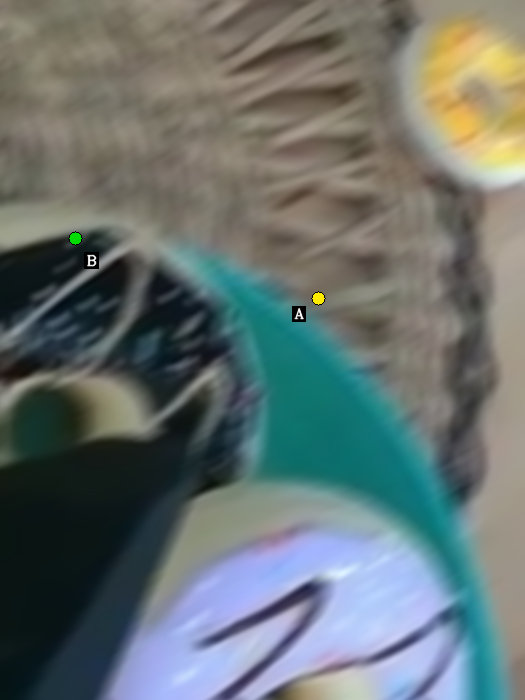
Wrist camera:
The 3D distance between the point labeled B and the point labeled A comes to 8.2 cm.
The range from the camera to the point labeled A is 26.1 cm.
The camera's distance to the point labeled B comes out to 19.5 cm.
